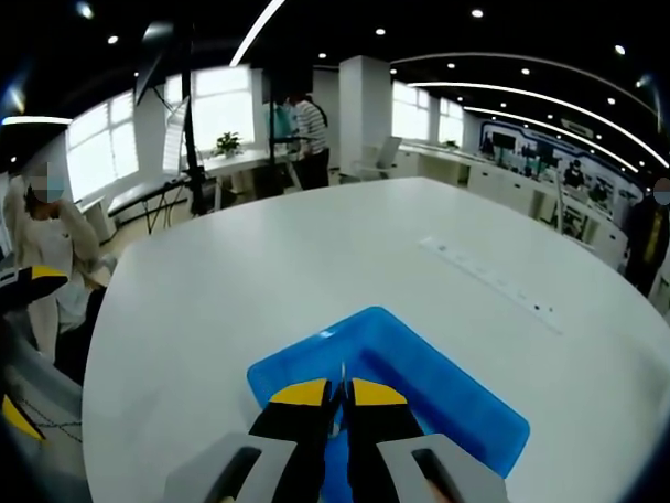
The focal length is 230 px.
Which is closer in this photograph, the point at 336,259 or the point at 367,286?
the point at 367,286

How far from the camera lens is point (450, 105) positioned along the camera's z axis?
193.62 inches

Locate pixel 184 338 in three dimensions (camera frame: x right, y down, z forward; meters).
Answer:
(-0.174, 0.097, 0.215)

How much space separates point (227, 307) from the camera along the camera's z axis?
0.266m

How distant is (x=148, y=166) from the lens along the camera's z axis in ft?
9.623

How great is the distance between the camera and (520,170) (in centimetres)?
346.0

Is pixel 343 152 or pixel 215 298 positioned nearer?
pixel 215 298

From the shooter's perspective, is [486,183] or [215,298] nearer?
[215,298]

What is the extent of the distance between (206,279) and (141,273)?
17.3 cm

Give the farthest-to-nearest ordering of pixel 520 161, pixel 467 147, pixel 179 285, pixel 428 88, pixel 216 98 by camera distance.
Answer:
pixel 467 147 → pixel 428 88 → pixel 520 161 → pixel 216 98 → pixel 179 285

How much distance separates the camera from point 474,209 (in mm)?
632

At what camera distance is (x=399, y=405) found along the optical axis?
73mm

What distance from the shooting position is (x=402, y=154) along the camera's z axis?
9.401 ft

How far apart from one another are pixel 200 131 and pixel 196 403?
174.88 inches

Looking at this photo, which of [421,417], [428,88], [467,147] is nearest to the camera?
[421,417]

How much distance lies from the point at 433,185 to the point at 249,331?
0.873m

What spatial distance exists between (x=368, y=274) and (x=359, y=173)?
210.5 cm

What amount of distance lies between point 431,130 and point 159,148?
6.100 metres

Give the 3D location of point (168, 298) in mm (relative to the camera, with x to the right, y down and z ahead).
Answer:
(-245, 64, 274)

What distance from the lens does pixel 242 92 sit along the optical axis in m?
3.295

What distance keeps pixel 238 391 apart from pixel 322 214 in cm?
43.0

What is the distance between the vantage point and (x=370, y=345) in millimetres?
197

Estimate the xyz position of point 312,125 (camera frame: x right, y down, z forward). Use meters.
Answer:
(-0.202, -1.134, 1.870)
